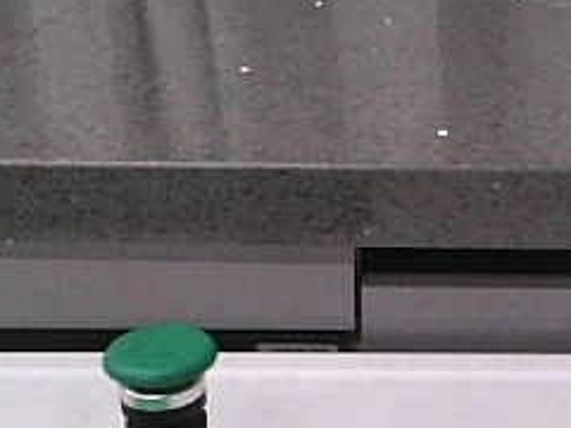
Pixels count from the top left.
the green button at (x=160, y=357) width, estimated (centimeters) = 3.7
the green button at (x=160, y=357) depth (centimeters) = 40.1
